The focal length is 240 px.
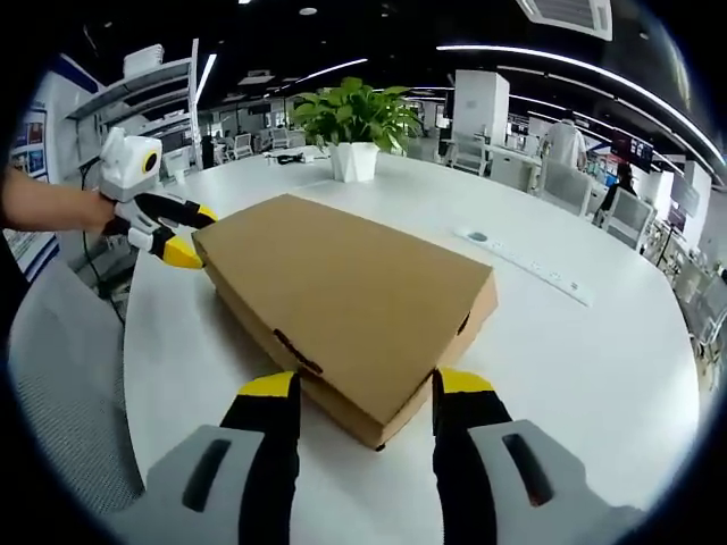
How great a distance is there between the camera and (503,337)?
0.764 ft

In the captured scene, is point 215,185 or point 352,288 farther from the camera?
point 215,185

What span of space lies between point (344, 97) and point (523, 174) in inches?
112.41

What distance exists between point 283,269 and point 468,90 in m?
5.97

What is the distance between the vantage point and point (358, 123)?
0.58 metres

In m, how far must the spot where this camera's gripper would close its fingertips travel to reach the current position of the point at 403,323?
0.03

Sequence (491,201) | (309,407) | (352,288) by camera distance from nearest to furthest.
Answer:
(352,288) < (309,407) < (491,201)

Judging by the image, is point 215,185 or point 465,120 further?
point 465,120

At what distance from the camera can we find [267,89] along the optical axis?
5067 millimetres

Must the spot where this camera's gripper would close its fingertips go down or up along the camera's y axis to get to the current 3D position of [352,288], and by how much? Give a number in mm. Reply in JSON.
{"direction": "up", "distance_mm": 43}

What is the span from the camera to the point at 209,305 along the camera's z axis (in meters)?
0.27

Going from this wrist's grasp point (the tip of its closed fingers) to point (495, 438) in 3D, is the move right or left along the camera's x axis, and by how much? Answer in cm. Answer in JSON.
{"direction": "right", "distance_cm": 2.7}

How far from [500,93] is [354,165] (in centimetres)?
545.0

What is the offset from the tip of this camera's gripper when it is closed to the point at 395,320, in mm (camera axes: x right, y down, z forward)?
(6, -27, 5)

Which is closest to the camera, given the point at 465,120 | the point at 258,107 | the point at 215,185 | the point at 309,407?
the point at 309,407

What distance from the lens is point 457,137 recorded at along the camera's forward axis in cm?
283.5

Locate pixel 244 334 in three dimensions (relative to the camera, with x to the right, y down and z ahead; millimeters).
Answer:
(-135, 72, 239)

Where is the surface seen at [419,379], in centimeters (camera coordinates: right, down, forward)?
(2.6, 5.2, 10.3)

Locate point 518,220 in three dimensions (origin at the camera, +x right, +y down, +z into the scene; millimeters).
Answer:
(390, -125, 512)

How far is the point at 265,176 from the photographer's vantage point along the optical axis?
0.85 metres

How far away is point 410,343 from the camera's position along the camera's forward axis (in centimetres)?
12.0

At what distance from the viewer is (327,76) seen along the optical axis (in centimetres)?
502.5

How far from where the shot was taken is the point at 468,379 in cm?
9.0

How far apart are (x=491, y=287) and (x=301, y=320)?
14.2cm

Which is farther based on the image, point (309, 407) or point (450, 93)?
point (450, 93)

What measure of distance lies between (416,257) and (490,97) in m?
5.71

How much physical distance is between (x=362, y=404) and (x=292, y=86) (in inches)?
306.25
